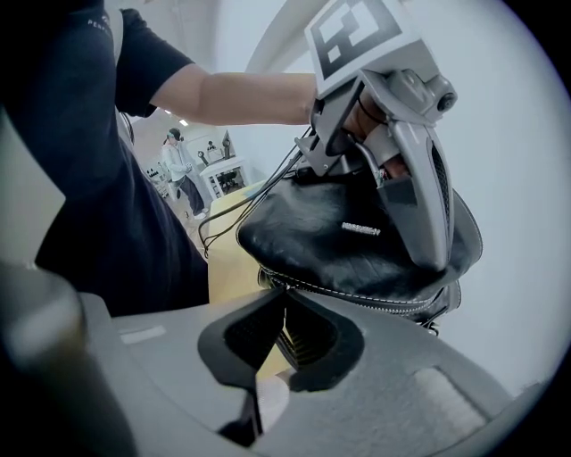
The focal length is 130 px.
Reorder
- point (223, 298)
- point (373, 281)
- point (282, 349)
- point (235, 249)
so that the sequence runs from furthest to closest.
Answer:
point (235, 249) > point (223, 298) > point (282, 349) > point (373, 281)

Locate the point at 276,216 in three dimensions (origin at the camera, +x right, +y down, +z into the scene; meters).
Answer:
(-0.011, -0.010, 0.145)

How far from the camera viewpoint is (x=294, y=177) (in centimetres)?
20.3

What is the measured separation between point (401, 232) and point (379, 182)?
0.04m

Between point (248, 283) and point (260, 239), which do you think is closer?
point (260, 239)

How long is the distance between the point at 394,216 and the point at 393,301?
5.8 cm

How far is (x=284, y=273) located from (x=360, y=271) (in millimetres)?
64

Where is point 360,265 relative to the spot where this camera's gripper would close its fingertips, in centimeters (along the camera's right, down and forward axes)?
(6.5, -2.3, -1.3)

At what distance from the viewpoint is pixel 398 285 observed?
75 millimetres

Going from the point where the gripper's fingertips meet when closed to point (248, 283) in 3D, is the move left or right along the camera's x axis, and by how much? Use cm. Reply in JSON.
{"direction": "left", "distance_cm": 4.8}

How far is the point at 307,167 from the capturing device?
187 millimetres

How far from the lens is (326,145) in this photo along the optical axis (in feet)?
0.26

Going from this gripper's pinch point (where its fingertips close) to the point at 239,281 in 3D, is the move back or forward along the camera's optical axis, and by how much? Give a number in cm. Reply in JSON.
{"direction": "forward", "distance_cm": 8.5}

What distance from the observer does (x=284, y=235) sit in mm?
126

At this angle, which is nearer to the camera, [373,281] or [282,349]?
[373,281]

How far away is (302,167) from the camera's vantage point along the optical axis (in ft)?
0.63

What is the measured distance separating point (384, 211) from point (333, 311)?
0.353ft

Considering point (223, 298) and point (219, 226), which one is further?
point (219, 226)

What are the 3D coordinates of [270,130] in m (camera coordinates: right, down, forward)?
(-0.129, -0.816, 1.014)

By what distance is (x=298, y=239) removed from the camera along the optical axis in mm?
119

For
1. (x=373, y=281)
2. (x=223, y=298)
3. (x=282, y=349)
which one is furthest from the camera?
(x=223, y=298)

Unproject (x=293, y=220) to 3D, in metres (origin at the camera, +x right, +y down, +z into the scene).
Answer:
(0.008, -0.005, 0.137)

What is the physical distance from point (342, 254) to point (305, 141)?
13.0 centimetres

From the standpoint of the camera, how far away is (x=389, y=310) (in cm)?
8.3

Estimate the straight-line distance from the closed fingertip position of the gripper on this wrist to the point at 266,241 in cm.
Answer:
4.4

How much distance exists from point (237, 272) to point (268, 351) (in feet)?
0.47

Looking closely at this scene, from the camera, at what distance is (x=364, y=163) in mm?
109
